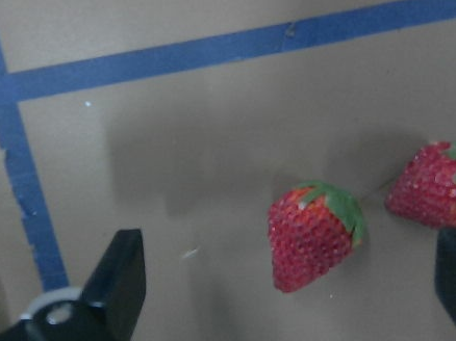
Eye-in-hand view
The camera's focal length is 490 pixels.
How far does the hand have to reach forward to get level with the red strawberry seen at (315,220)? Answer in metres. 0.010 metres
